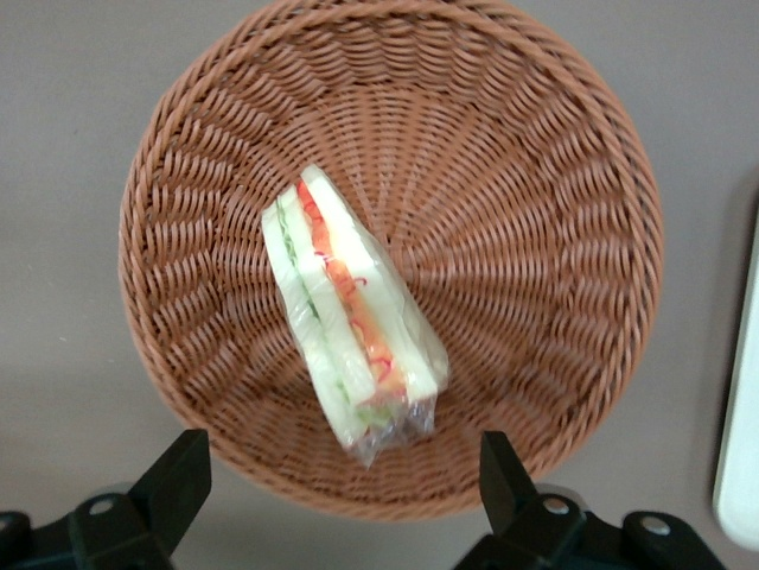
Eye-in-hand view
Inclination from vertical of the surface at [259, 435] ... 30°
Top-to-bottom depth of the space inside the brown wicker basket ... 4 centimeters
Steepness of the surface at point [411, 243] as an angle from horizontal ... 1°
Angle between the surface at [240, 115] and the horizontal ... 62°
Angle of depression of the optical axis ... 80°
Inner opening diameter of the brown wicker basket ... 27 centimeters
